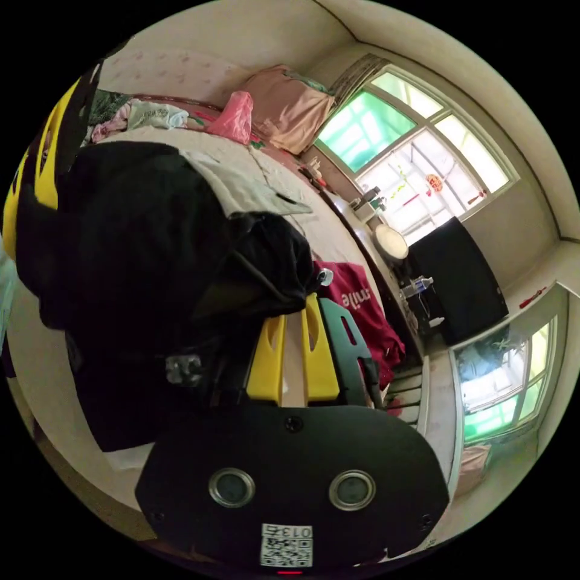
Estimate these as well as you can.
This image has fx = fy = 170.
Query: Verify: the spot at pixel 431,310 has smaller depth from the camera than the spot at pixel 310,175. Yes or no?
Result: yes
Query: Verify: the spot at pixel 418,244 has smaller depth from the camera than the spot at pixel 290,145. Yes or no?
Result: yes
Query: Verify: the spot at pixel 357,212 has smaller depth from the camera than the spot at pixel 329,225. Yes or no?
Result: no
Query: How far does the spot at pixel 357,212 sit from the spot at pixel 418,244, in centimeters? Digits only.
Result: 58
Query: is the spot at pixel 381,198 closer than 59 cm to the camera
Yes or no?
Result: no
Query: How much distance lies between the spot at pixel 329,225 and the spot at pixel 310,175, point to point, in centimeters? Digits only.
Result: 88
